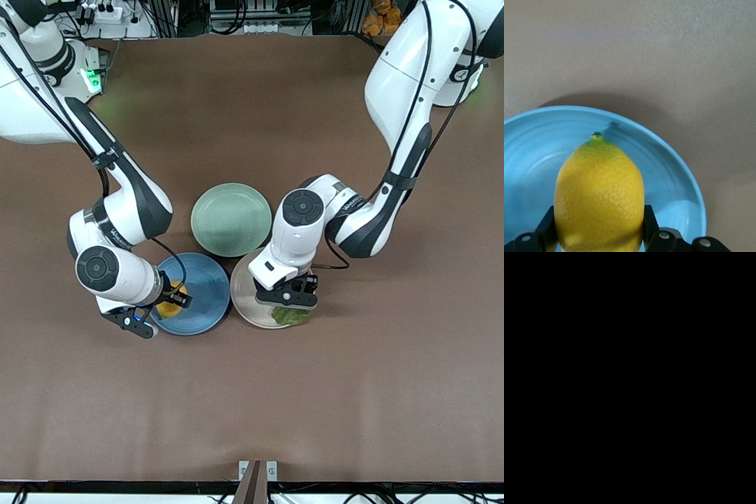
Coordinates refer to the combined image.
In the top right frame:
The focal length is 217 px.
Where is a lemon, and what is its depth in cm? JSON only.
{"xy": [599, 202], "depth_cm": 11.9}
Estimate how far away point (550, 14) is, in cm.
15.3
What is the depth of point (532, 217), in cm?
20.0
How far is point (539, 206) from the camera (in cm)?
19.7
